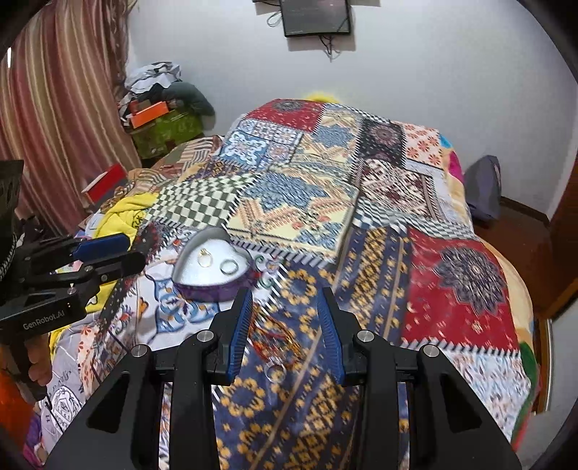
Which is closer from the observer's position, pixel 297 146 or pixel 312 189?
pixel 312 189

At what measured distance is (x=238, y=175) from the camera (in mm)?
397

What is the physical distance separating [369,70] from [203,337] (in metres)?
1.451

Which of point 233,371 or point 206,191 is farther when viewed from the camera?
point 206,191

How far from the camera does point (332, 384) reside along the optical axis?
17.5 cm

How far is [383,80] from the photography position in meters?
0.961

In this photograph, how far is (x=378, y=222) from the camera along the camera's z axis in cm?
29.9

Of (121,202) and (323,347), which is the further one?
(121,202)

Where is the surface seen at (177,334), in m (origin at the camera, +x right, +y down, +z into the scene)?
(-0.119, 0.109, 0.217)

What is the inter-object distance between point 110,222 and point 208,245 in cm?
41.3

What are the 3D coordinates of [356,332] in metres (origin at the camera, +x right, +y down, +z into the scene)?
(0.030, 0.038, 0.082)

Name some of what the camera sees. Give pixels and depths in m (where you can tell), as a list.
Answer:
- heart-shaped tin (181, 269): 0.253 m
- gold ring (204, 259)
- silver ring (229, 266)
- clear ring (275, 372)
- quilt (452, 289): 0.181 m

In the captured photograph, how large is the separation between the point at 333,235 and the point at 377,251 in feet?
0.191

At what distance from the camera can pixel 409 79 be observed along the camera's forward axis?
0.883 meters

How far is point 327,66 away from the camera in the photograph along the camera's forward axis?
1.028 m

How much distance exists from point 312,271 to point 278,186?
162mm

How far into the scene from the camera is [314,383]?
0.587 feet

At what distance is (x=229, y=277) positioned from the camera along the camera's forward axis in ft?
0.816
